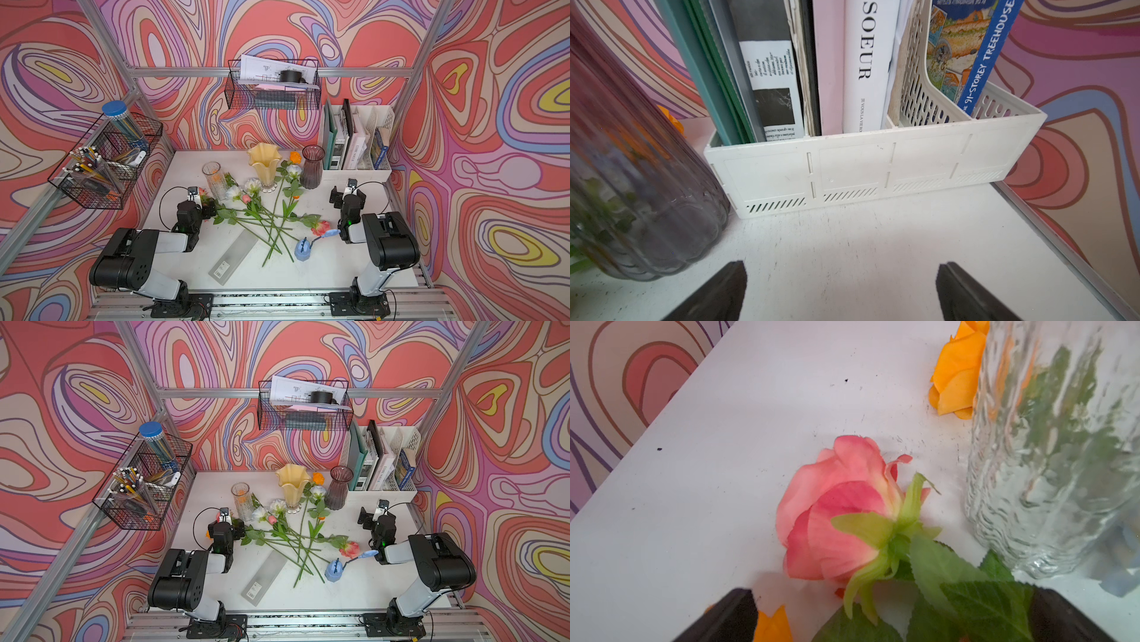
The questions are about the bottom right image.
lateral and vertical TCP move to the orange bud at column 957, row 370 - Right by 2in / up by 1in.
